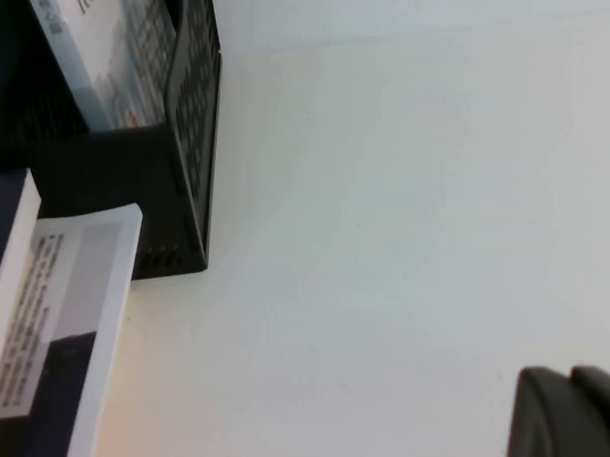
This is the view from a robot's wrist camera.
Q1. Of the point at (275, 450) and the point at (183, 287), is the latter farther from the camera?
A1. Yep

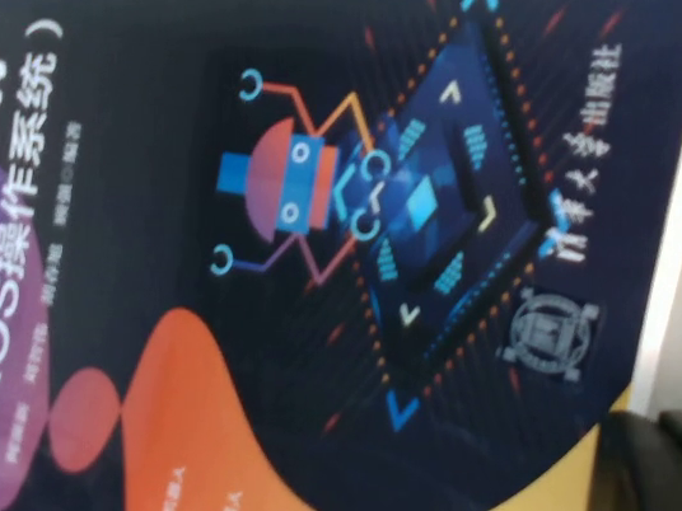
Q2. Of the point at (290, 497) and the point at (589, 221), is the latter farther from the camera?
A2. Nope

